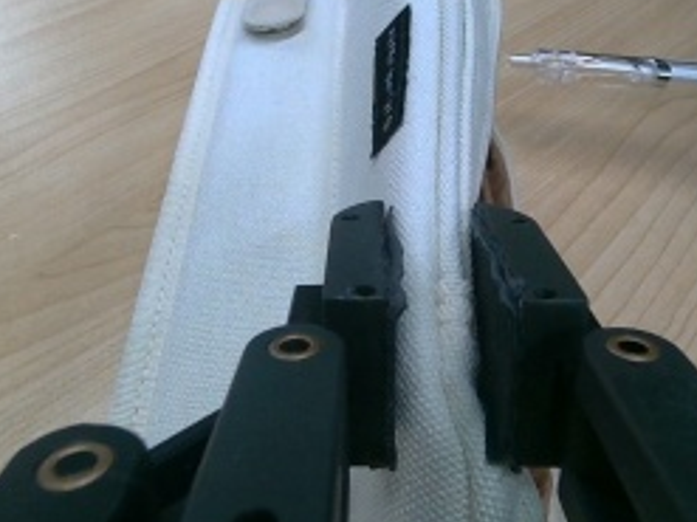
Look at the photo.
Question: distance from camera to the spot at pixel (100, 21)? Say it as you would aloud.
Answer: ten inches

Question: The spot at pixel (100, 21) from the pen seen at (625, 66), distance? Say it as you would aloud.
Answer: nine inches

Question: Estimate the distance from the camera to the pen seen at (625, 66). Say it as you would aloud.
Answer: nine inches

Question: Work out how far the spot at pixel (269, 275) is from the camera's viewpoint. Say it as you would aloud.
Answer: seven inches

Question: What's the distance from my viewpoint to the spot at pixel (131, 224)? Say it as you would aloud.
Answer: eight inches

